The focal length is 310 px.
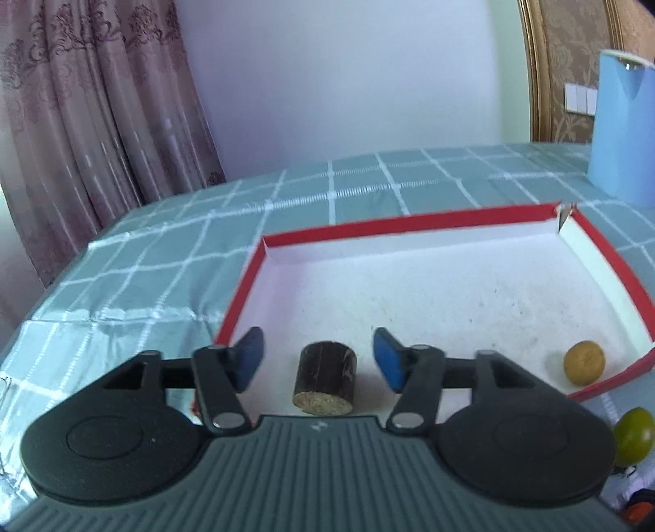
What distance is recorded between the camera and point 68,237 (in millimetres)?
663

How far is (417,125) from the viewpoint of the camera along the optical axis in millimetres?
938

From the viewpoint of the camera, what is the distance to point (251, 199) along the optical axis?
472 mm

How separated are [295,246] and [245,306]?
8.3 centimetres

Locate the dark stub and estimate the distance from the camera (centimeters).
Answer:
(324, 379), 14.2 centimeters

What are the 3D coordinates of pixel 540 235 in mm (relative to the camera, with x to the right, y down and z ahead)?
(226, -25, 251)

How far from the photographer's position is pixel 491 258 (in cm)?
24.4

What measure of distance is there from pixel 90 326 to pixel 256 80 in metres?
1.03

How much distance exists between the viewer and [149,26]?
0.76 meters

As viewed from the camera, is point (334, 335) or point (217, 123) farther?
point (217, 123)

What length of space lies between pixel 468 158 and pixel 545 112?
1.768 ft

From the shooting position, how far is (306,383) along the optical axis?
14.2 centimetres

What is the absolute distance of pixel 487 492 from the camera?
0.115 ft

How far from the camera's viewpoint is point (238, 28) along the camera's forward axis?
862mm

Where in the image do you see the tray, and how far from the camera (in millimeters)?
[450,217], 262 millimeters

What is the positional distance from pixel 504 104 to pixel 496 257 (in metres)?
0.88

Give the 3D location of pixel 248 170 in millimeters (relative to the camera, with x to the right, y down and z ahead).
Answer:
(-298, -374, 1225)

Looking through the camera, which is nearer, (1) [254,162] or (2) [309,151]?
(2) [309,151]

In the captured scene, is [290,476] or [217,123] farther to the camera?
[217,123]
